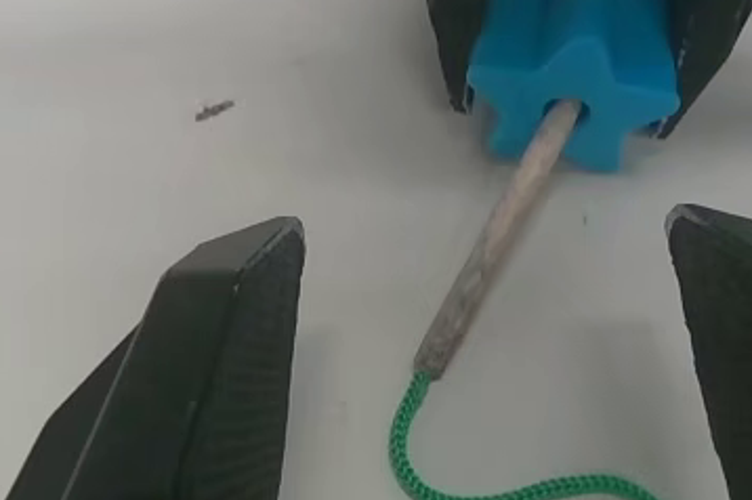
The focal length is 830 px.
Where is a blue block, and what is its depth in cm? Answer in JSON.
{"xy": [572, 72], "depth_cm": 11.9}
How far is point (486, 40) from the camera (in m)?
0.12
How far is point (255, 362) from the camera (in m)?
0.07
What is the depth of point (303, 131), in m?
0.14
